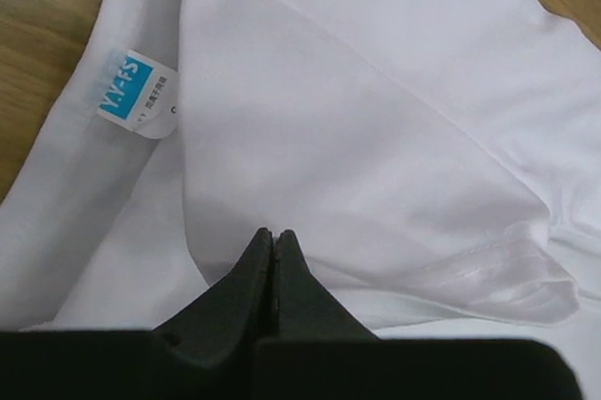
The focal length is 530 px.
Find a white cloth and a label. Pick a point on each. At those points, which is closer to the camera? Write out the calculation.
White cloth: pixel (388, 104), depth ~ 21.7 cm
Label: pixel (139, 103), depth ~ 18.1 cm
Comparison: 18.1 < 21.7
Closer: label
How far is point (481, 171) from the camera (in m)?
0.242
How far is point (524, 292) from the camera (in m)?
0.255
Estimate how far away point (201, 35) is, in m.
0.179
